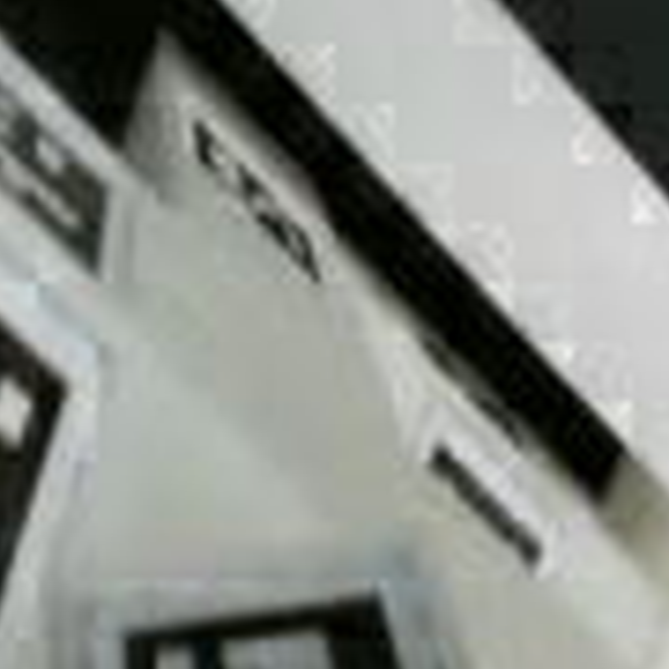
[INFO] Euclidean pixel (x=427, y=278)–pixel (x=115, y=553) (meters): 0.111
[INFO] depth to pixel (x=397, y=315) (meters): 0.191
[INFO] farther of pixel (x=115, y=553) and pixel (x=315, y=204): pixel (x=315, y=204)
[INFO] lens-to-pixel (x=427, y=278) distance (meters): 0.205
